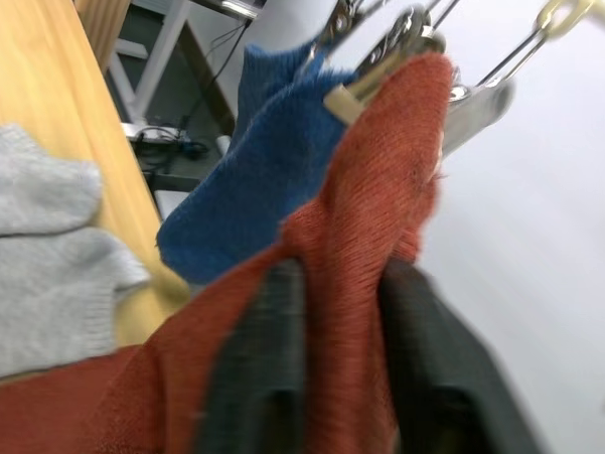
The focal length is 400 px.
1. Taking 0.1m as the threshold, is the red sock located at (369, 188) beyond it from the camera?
no
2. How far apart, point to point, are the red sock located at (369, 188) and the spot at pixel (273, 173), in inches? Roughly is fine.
5in
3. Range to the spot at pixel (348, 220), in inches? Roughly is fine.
3in
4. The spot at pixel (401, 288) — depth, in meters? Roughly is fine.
0.08m
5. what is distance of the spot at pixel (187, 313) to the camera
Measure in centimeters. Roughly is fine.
11cm
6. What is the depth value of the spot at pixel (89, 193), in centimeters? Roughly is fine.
26cm
